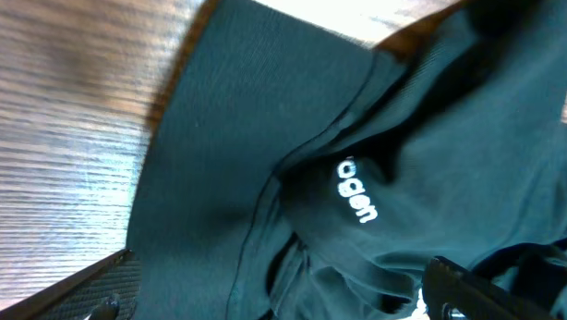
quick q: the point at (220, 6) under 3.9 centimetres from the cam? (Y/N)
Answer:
N.
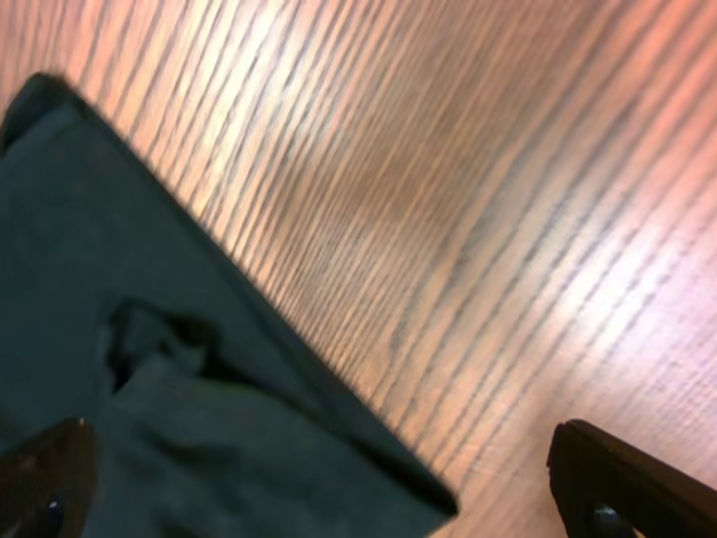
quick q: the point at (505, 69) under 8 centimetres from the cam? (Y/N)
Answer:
N.
